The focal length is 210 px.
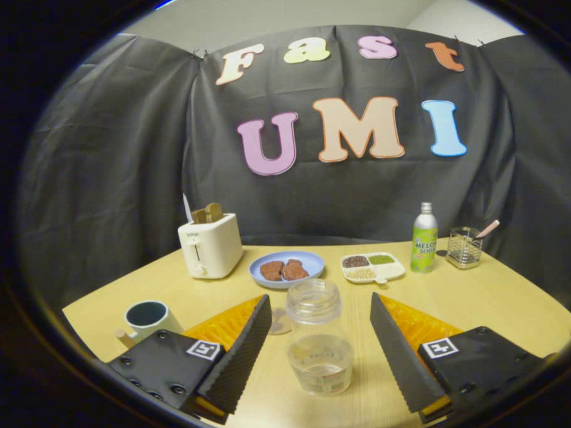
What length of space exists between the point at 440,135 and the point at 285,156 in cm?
63.5

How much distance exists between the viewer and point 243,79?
31.59 inches

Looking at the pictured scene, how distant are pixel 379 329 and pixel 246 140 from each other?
915mm

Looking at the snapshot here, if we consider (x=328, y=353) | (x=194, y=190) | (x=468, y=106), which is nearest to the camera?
(x=328, y=353)

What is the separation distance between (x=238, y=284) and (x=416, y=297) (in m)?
0.424

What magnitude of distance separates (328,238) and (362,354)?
0.631m

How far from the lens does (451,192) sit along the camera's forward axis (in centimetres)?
58.0

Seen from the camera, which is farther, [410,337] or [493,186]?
[493,186]

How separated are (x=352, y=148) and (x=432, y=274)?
22.80 inches

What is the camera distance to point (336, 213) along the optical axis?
2.618 ft

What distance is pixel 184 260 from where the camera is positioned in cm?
69.5

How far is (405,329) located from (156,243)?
3.547 ft

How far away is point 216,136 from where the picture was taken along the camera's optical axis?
0.897m

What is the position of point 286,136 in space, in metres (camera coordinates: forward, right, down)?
(0.796, -0.007, -0.362)

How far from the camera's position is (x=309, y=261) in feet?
1.922

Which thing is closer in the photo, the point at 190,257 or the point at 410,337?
the point at 410,337

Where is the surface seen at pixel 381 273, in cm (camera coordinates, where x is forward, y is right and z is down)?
(44.2, 22.8, 16.6)

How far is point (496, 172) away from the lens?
469mm

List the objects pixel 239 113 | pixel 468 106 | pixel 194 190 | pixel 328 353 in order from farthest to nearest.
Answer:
pixel 194 190 > pixel 239 113 > pixel 468 106 > pixel 328 353

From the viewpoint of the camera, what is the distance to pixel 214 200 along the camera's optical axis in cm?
97.0

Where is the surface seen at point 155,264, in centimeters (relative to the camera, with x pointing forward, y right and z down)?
(67.1, -52.4, 21.5)

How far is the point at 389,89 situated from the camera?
0.608 m

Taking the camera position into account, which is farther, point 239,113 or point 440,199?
point 239,113
